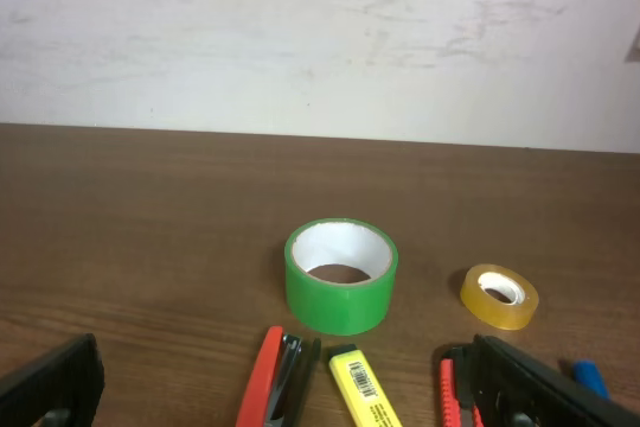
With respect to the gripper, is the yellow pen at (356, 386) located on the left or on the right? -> right
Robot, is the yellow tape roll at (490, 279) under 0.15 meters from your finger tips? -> No.
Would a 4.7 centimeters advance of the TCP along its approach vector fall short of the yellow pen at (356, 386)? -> Yes.
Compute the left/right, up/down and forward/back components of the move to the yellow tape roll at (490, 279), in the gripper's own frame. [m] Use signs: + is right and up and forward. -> 0.170, -0.115, 0.201
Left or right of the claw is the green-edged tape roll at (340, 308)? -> right
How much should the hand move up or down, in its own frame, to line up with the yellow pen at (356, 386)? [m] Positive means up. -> -0.132
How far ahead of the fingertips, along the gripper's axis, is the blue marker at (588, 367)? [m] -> 0.119
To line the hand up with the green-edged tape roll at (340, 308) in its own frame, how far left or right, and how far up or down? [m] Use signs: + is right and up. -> 0.037, -0.109
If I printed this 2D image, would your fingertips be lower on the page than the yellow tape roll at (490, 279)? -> Yes.
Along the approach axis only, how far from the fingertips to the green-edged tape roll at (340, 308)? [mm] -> 154
